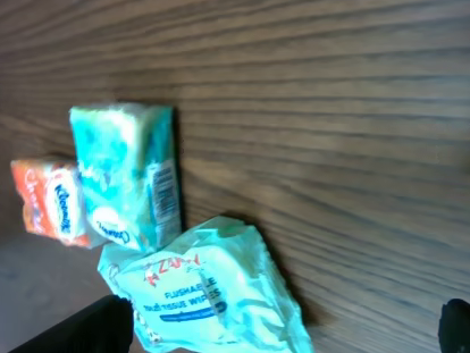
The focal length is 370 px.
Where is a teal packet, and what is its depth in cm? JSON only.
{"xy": [123, 131], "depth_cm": 17.1}
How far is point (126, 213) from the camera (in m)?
0.18
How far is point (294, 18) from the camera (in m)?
0.15
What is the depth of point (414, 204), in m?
0.14
